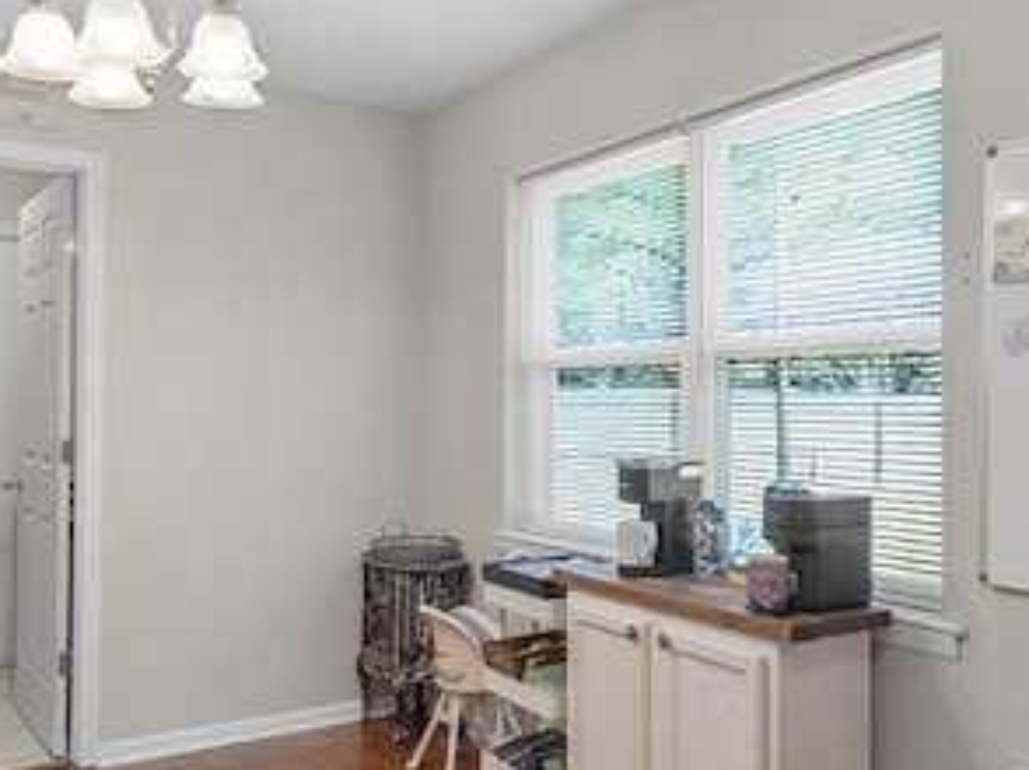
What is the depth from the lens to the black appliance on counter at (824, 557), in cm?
243.6
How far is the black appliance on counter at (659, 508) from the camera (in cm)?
299.4
